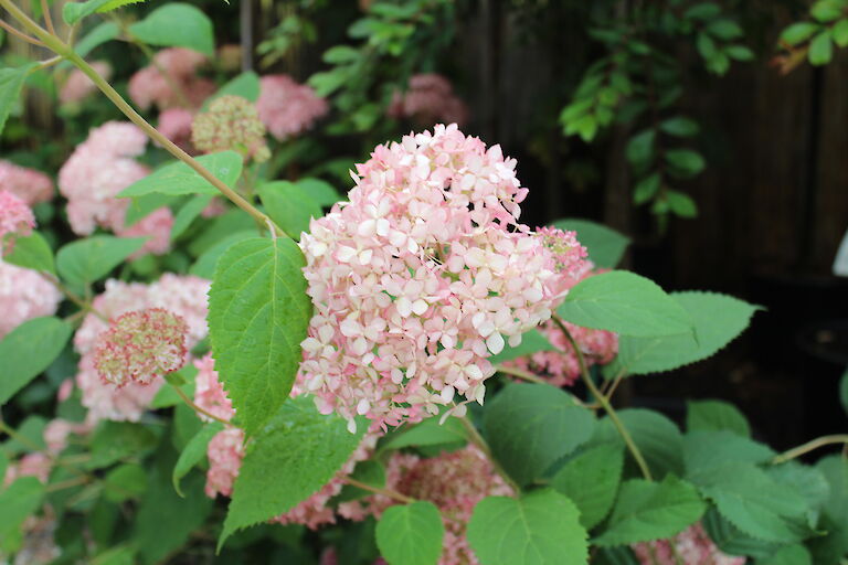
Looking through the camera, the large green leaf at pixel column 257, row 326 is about 53.2 cm away.
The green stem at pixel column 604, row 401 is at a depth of 68.6 cm.
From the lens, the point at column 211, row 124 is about 74.4 cm away.
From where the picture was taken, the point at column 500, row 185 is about 55.6 cm away.
